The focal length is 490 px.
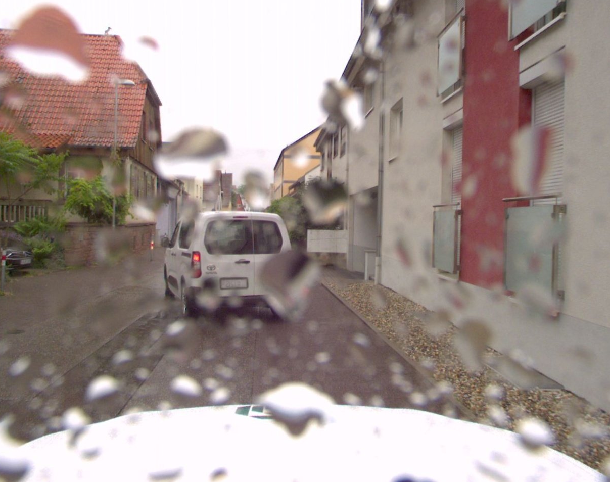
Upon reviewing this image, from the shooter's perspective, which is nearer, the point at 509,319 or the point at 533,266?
the point at 533,266

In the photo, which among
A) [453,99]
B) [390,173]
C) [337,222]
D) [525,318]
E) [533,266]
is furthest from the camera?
[337,222]

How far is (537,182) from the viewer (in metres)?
5.67

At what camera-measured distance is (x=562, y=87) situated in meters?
4.93

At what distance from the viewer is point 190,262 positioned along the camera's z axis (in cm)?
740

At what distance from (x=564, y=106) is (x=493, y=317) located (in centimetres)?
270

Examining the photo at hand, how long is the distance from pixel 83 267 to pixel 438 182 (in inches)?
449

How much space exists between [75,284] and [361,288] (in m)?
6.79

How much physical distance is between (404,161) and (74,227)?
32.9 ft

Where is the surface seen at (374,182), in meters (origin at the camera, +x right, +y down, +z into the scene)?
(1.90, -1.65, 13.95)

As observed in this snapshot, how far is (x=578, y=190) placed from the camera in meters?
4.69

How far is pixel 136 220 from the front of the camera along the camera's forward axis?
20.6m

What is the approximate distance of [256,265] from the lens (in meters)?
7.62

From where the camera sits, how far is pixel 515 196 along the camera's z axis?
583 cm

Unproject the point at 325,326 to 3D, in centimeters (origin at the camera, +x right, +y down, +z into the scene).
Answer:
(28, 128, 765)

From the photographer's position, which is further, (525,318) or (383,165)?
(383,165)

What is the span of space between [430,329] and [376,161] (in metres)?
7.09

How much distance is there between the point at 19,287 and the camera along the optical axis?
33.6 feet

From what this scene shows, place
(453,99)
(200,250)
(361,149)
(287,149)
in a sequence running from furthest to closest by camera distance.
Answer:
(287,149) > (361,149) > (453,99) > (200,250)

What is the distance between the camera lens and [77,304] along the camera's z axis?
8763mm

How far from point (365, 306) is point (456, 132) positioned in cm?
340

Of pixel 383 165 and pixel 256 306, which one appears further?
pixel 383 165

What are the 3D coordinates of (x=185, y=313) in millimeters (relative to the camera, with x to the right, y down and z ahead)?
(-1939, 1142, 7781)
